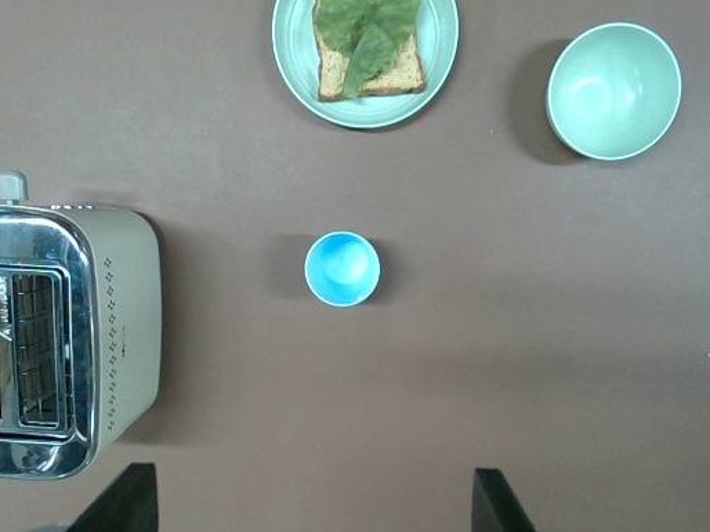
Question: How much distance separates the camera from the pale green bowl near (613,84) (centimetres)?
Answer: 58.3

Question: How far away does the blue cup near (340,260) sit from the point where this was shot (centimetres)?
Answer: 61.1

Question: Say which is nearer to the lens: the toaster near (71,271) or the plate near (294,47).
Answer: toaster

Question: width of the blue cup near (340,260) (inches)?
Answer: 3.2

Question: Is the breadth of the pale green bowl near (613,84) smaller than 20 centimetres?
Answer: Yes

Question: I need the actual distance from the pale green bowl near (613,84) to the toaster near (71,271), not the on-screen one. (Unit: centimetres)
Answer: 58.4

